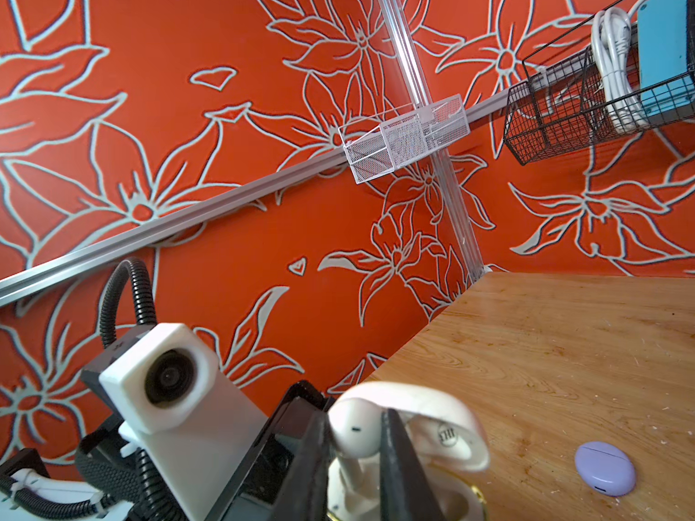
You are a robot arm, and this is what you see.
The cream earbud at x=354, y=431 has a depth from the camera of 88mm.
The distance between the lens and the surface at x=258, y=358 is 607mm.
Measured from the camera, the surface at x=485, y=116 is 706mm away.
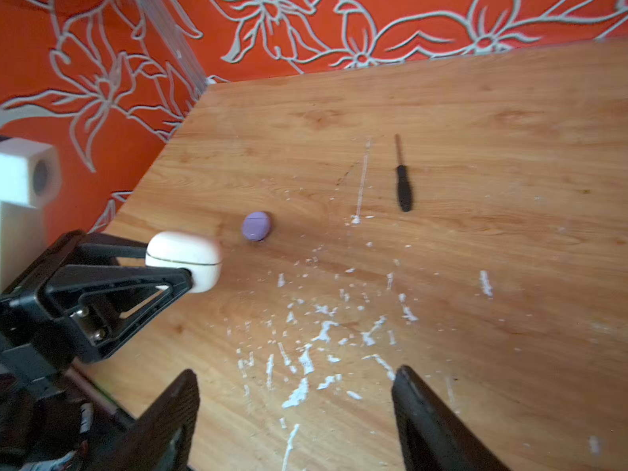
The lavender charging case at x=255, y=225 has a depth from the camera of 435mm.
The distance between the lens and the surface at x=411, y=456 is 86mm.
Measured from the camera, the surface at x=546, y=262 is 311mm away.
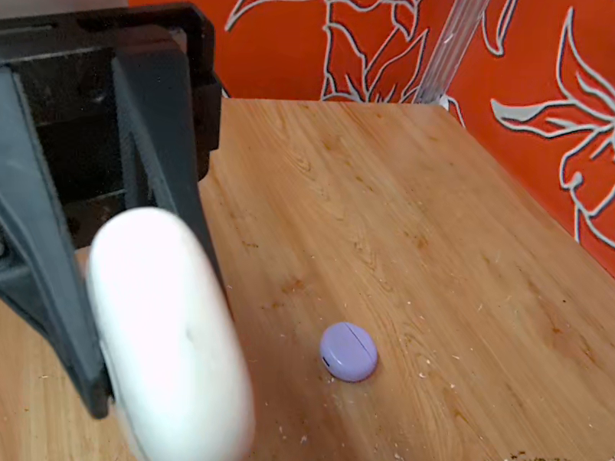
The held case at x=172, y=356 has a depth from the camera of 90mm.
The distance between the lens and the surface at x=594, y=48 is 693mm.
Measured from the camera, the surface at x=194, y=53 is 168mm away.
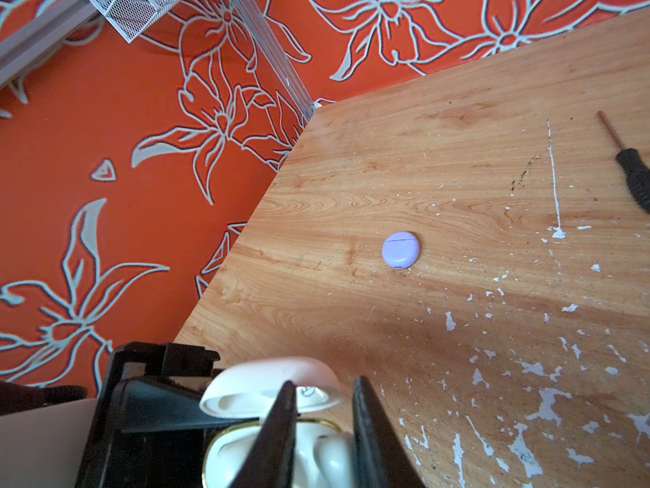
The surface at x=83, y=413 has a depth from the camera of 133mm.
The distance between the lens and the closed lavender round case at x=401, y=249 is 354mm.
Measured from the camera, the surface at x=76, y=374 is 488mm away.
